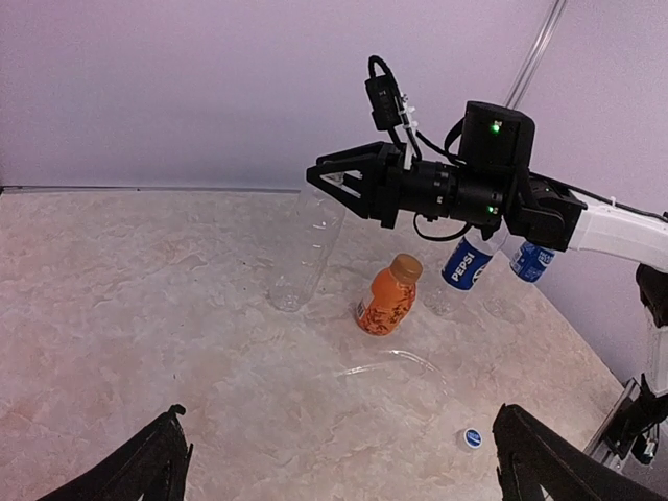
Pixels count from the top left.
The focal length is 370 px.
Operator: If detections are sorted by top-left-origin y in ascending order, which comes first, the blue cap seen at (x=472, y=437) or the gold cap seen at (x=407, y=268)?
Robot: The gold cap
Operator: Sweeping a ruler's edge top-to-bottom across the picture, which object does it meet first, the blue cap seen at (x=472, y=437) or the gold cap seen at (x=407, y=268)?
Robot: The gold cap
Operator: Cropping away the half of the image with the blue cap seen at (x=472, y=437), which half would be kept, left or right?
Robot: Left
